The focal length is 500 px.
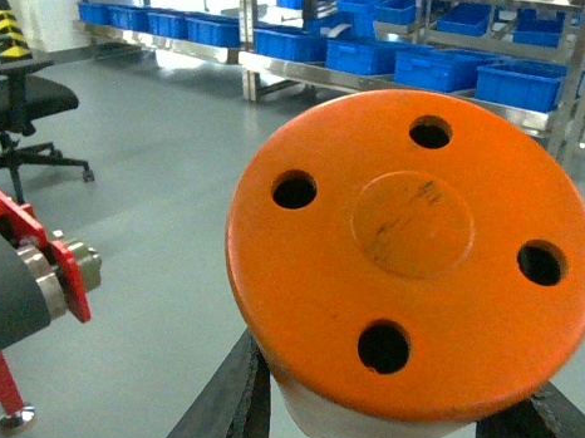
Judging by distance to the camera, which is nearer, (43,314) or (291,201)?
(291,201)

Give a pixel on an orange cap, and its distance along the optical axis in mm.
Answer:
(411,267), 61 mm

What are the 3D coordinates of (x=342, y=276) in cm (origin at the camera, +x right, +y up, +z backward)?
(0.6, -0.7, -6.2)

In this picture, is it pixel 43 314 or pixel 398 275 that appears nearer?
pixel 398 275

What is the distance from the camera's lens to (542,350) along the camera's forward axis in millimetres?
59

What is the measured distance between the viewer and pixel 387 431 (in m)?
0.065

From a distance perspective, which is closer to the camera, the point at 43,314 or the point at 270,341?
the point at 270,341

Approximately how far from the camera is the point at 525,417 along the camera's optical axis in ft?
0.255

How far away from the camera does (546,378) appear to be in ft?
0.192

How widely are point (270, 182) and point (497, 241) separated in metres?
0.030

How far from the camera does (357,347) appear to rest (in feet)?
0.198

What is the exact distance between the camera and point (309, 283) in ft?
0.203

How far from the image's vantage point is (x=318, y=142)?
0.068 m

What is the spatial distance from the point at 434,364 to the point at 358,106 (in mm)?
36

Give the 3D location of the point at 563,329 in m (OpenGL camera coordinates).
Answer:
(0.033, -0.013, -0.059)

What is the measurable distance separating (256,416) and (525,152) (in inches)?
2.24

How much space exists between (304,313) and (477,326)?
0.069 feet

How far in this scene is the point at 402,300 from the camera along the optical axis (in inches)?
2.38
